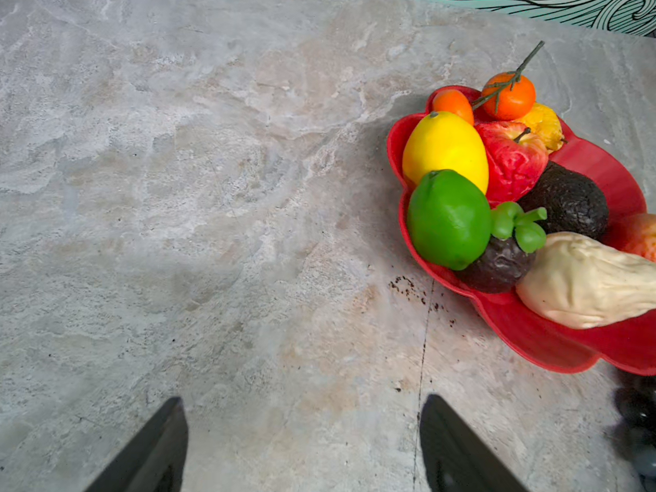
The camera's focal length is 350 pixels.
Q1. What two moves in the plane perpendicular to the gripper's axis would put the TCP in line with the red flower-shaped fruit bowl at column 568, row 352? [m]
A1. right 0.178 and down 0.096

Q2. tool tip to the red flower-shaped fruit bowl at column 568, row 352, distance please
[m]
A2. 0.228

